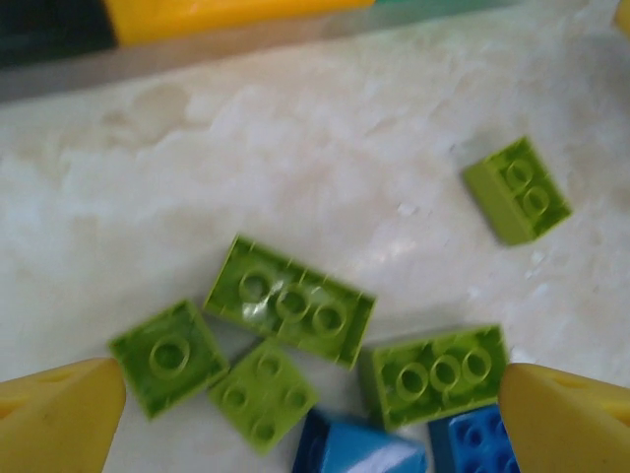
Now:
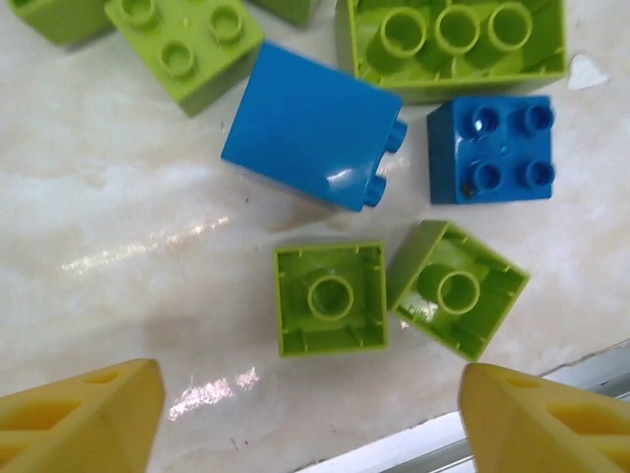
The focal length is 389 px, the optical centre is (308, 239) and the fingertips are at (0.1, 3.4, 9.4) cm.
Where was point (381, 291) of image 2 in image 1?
out of view
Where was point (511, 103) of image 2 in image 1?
[486, 416]
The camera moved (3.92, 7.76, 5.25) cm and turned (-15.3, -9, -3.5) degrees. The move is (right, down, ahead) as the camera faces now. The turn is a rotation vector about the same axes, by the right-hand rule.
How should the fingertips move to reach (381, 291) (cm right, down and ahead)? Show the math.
In image 1: out of view, so can't triangulate
Estimated depth ≈ 11.0 cm
Right of the camera = (x − centre x) × depth / focal length = (381 − 308) × 11.0 / 389 = 2.1 cm
Down from the camera = (y − centre y) × depth / focal length = (291 − 239) × 11.0 / 389 = 1.5 cm
Offset = (right, down, depth) − fingertips = (2.1, 1.5, 11.0) − (0.1, 3.4, 9.4) = (2.0, -1.9, 1.6) cm
Between the fingers? no
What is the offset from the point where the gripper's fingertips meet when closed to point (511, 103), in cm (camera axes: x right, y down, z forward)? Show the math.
In image 1: (486, 416)
Lens distortion: small
Without the rotation = (486, 416) rotated by (15.3, 9, 3.5) degrees = (538, 323)
Disparity in y = 323 − 103 = 220 px
Pixels from centre = 323 − 239 = 84 px
Depth = (focal length × move down − pixels from centre × move ahead) / disparity = (389 × 7.76 − 84 × 5.25) / 220 = (3018.64 − 441) / 220 = 2577.64 / 220 = 11.7 cm
Right of the camera = (x − centre x) × depth / focal length = (511 − 308) × 11.7 / 389 = 6.1 cm
Down from the camera = (y − centre y) × depth / focal length = (103 − 239) × 11.7 / 389 = -4.1 cm
Offset = (right, down, depth) − fingertips = (6.1, -4.1, 11.7) − (0.1, 3.4, 9.4) = (6.0, -7.5, 2.3) cm
Between the fingers? no
